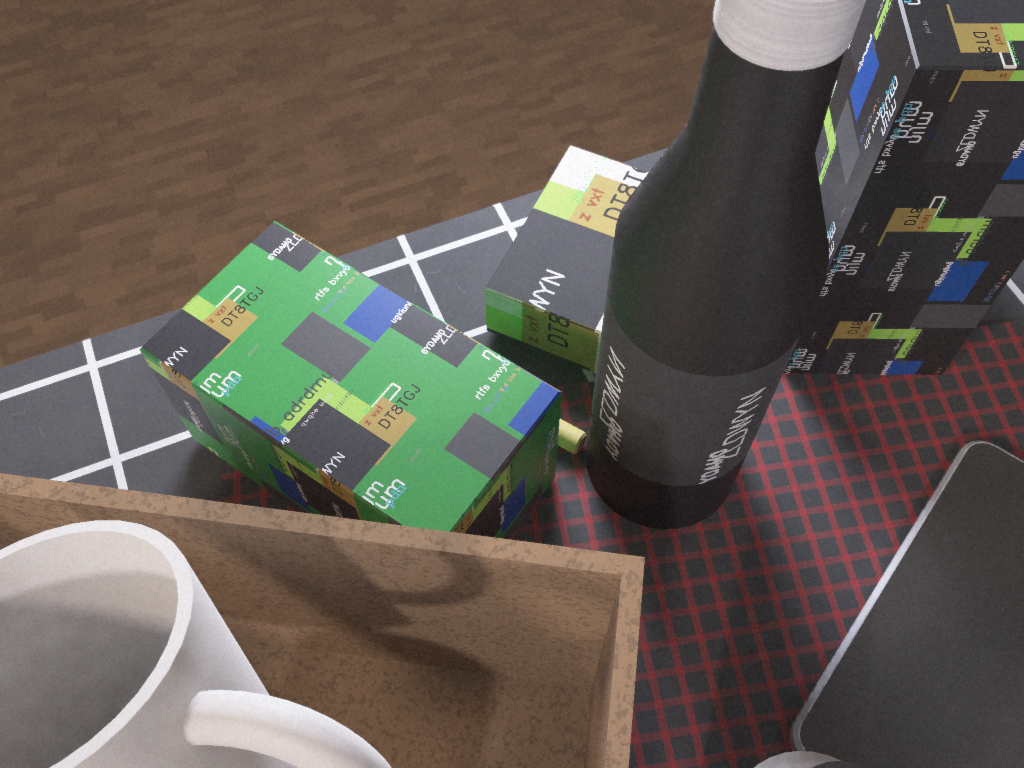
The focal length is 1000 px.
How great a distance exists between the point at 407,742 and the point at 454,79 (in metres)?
1.618

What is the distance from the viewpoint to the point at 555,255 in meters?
0.413

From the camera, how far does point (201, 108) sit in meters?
1.780

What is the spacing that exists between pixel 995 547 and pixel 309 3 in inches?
71.88

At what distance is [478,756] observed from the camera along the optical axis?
34.2 cm

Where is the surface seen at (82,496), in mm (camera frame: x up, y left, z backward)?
(-30, 113, -263)

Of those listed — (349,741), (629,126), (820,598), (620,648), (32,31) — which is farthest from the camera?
(32,31)

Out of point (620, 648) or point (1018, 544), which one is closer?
point (620, 648)

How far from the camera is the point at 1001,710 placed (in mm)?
343

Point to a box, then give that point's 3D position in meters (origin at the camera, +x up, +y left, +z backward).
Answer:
(355, 396), at (-0.004, 0.053, -0.337)

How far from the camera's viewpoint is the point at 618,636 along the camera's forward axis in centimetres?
24.4

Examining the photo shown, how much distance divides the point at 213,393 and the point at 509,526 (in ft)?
0.384

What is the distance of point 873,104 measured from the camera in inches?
12.33

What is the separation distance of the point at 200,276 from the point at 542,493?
132.1 centimetres

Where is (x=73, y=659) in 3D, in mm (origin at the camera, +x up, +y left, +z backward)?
(-65, 104, -238)

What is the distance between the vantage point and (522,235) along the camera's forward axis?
0.419 m

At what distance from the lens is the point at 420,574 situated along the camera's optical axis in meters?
0.273

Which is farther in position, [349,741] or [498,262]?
[498,262]
